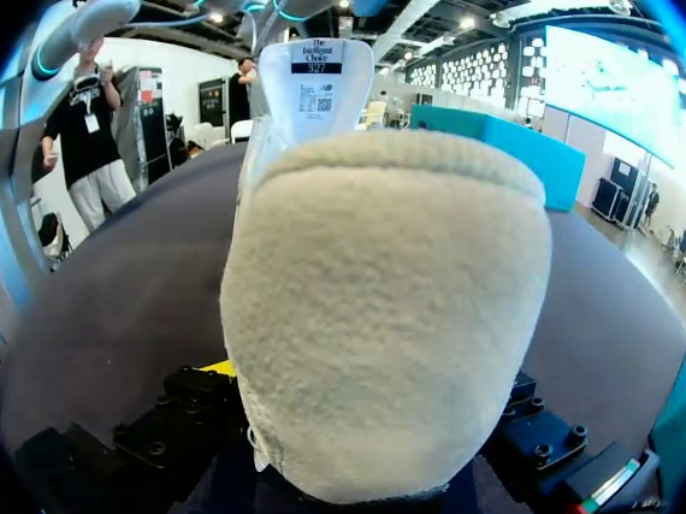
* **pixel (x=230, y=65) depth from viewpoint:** 3.61 metres
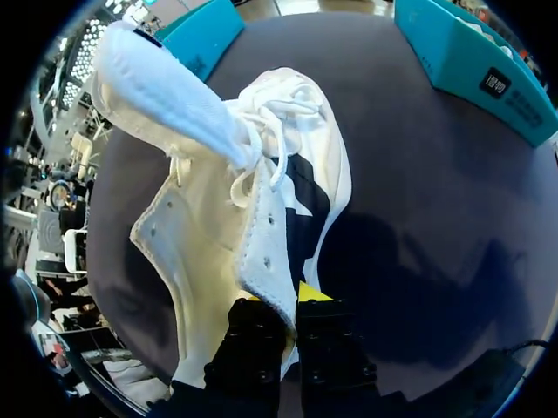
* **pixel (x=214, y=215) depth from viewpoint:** 0.13 metres
